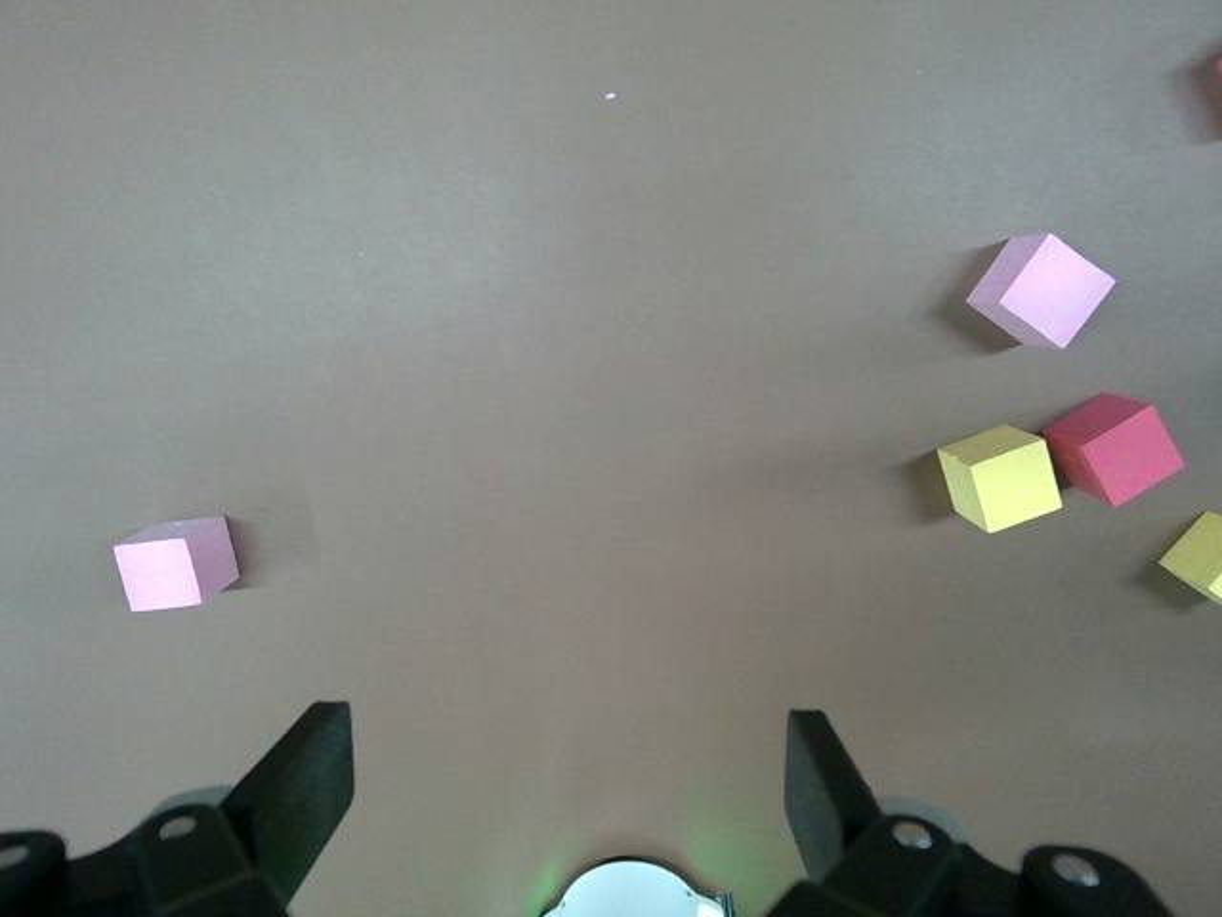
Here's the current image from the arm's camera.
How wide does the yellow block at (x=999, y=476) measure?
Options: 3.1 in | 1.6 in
3.1 in
